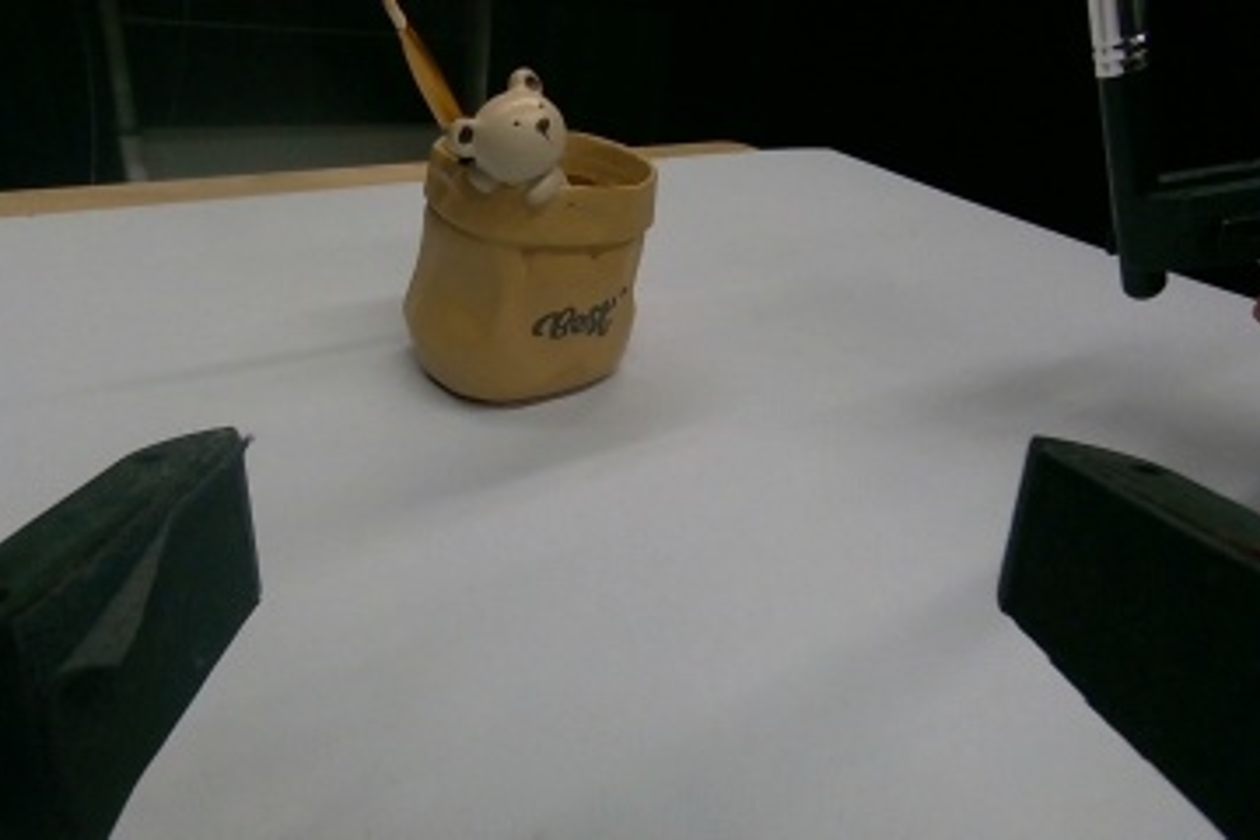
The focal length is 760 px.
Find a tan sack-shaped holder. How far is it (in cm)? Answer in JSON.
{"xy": [519, 306], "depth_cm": 24.3}
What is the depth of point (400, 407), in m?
0.26
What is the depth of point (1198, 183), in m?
0.23
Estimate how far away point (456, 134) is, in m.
0.21
